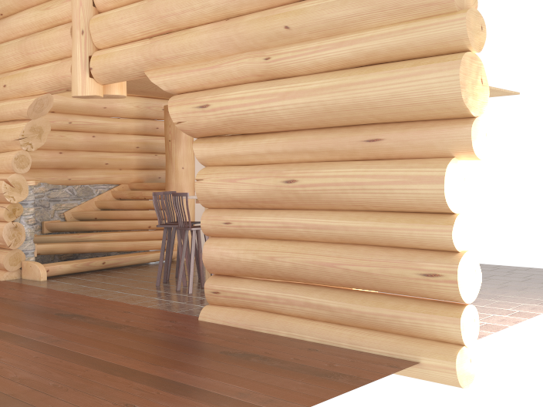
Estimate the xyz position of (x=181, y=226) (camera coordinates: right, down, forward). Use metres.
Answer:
(-1.20, 0.30, 9.13)

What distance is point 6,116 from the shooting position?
10.2 metres

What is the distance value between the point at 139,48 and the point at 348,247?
3659 mm

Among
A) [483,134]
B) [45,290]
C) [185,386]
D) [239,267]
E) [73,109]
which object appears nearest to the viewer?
[185,386]

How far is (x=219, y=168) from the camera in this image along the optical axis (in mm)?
7223

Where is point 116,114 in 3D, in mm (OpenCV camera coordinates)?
(-3019, -1738, 13204)

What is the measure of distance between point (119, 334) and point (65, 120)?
266 inches

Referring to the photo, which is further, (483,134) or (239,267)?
(239,267)

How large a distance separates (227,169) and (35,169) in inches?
245

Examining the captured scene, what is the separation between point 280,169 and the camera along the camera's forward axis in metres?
6.60

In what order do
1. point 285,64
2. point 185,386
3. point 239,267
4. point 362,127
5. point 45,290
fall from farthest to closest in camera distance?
point 45,290
point 239,267
point 285,64
point 362,127
point 185,386

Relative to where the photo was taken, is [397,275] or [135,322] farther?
[135,322]

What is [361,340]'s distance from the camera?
19.5 feet

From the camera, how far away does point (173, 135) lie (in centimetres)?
1267

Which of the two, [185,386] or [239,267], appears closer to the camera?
[185,386]

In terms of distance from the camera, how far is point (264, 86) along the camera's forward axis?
6.68m

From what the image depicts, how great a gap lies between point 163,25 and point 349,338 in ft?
13.5

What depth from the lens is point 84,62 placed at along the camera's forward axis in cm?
869

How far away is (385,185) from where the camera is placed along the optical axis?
5752mm

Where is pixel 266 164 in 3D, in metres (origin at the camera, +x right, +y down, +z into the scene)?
(-0.05, -0.40, 6.91)

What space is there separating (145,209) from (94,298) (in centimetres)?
442

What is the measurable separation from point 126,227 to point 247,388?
8.05 m

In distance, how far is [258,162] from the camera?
273 inches
